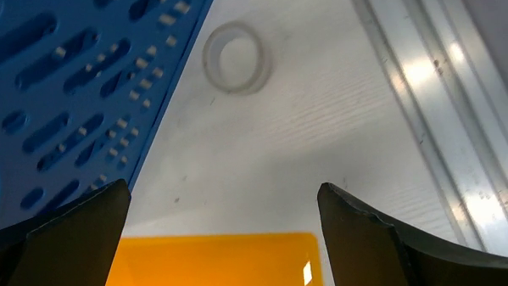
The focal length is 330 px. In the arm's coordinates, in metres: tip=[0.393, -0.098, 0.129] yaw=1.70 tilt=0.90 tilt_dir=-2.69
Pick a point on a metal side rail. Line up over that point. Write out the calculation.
Metal side rail: at (440, 72)
Where the gripper would land: (283, 169)
Error right in the image ≈ 0.104 m
Error up in the image ≈ 0.068 m
Image right, in the arm's axes = (cos(yaw), sin(yaw)) = (cos(1.70), sin(1.70)) = (-0.129, 0.992)
Image up, in the arm's axes = (-sin(yaw), cos(yaw)) = (-0.992, -0.129)
Move = error right × image right + error up × image up = 0.104 × (-0.129, 0.992) + 0.068 × (-0.992, -0.129) = (-0.081, 0.094) m
Goal = tip + move = (0.393, -0.098) + (-0.081, 0.094) = (0.312, -0.004) m
Distance to move = √((-0.081)² + 0.094²) = 0.124 m
Already lined up (within 0.02 m)? 0.124 ≥ 0.02, so no
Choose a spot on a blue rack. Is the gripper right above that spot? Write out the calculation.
Blue rack: at (67, 55)
Where the gripper would land: (283, 169)
Error right in the image ≈ -0.093 m
Error up in the image ≈ 0.068 m
Image right, in the arm's axes = (cos(yaw), sin(yaw)) = (cos(1.70), sin(1.70)) = (-0.129, 0.992)
Image up, in the arm's axes = (-sin(yaw), cos(yaw)) = (-0.992, -0.129)
Move = error right × image right + error up × image up = -0.093 × (-0.129, 0.992) + 0.068 × (-0.992, -0.129) = (-0.055, -0.101) m
Goal = tip + move = (0.393, -0.098) + (-0.055, -0.101) = (0.338, -0.199) m
Distance to move = √((-0.055)² + (-0.101)²) = 0.115 m
Lined up (within 0.02 m)? 0.115 ≥ 0.02, so no
